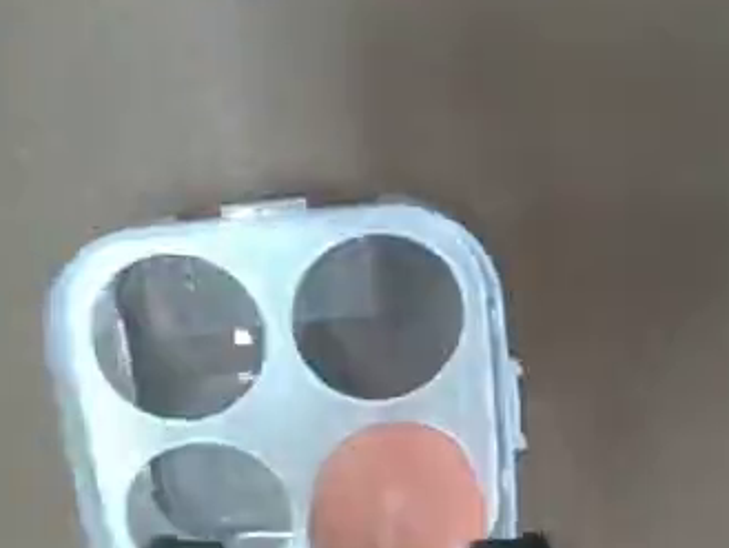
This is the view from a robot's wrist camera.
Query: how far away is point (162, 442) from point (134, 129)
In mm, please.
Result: ~78 mm
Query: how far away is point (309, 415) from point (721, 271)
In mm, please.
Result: ~116 mm
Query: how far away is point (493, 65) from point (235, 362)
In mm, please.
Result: ~101 mm
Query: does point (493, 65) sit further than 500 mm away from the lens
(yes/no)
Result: No.
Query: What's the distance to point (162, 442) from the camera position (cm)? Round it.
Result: Around 20 cm.
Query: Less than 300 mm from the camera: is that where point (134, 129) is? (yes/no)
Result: Yes.
